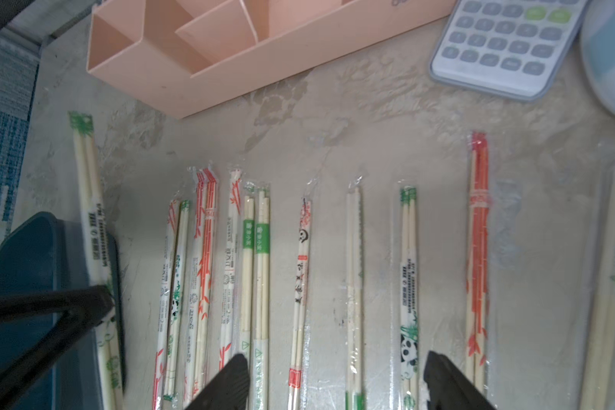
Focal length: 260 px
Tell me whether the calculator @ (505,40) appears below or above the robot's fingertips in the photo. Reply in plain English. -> In the photo, the calculator @ (505,40) is above the robot's fingertips.
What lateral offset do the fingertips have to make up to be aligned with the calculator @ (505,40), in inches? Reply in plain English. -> To line the gripper up with the calculator @ (505,40), it needs to move 4.6 inches to the right.
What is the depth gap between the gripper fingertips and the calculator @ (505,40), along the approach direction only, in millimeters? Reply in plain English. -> Looking down the gripper's axis, the fingertips are behind the calculator @ (505,40) by 155 millimeters.
